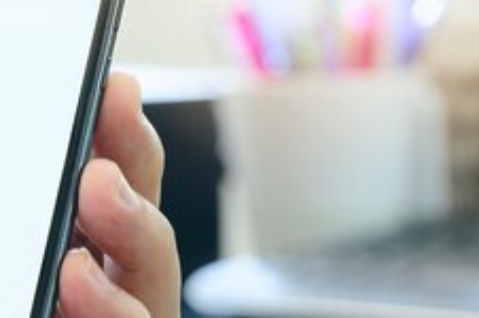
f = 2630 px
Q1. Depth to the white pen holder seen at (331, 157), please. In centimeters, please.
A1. 100 centimeters

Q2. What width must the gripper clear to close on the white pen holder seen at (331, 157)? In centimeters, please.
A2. 9 centimeters

